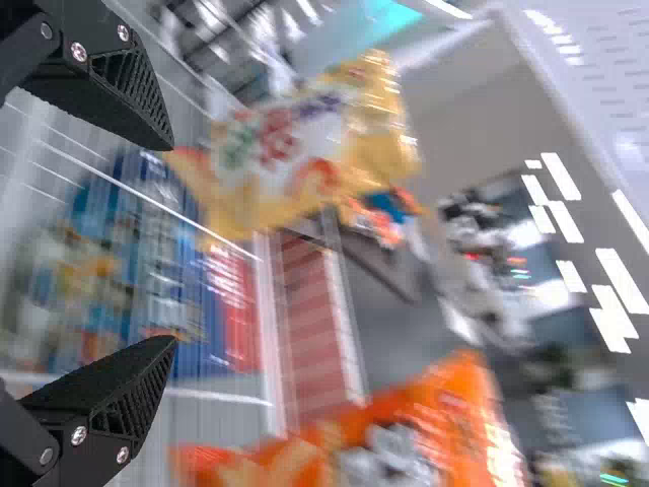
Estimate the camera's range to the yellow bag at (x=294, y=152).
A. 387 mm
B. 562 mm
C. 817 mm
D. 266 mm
A. 387 mm
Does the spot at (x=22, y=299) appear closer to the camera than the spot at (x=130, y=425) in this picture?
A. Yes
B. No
B. No
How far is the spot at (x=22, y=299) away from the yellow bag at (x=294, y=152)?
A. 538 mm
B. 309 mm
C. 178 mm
B. 309 mm
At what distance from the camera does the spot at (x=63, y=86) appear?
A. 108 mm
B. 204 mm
A. 108 mm
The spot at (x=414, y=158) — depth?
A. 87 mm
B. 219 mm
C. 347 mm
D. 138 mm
C. 347 mm
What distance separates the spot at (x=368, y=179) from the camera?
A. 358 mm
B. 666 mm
A. 358 mm
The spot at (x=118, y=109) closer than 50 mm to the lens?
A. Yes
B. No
B. No
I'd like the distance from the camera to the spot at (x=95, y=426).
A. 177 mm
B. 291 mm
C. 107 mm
C. 107 mm
